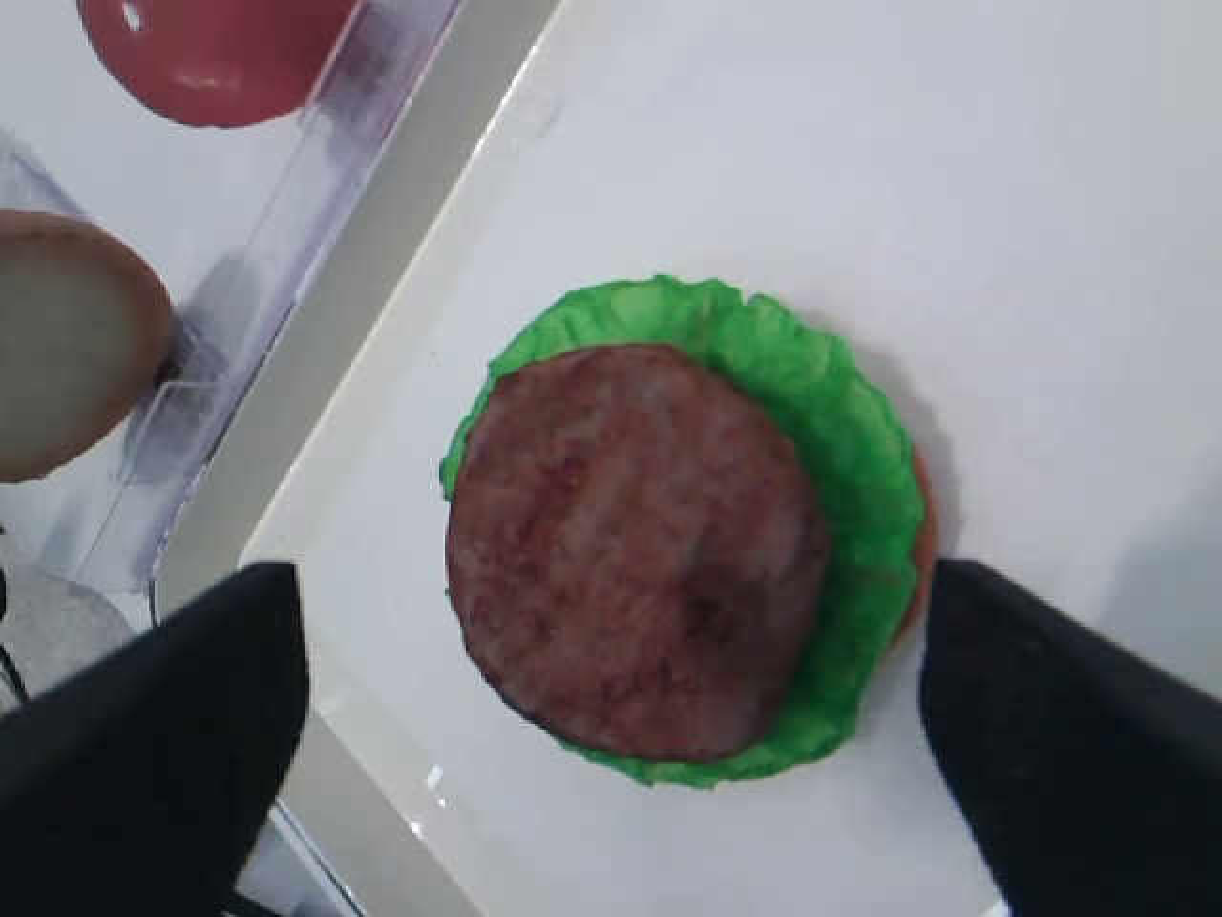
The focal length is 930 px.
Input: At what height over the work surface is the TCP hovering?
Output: About 10.9 centimetres
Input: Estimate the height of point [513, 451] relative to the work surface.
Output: About 4.9 centimetres
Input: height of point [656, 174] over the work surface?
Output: About 0.0 centimetres
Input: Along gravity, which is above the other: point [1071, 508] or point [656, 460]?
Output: Point [656, 460]
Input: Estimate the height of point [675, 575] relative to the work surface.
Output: About 4.7 centimetres
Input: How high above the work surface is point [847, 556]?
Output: About 2.2 centimetres
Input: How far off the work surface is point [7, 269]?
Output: About 7.1 centimetres
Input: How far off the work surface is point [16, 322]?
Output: About 6.3 centimetres
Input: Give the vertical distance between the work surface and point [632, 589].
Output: About 4.8 centimetres
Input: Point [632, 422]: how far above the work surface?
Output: About 4.7 centimetres
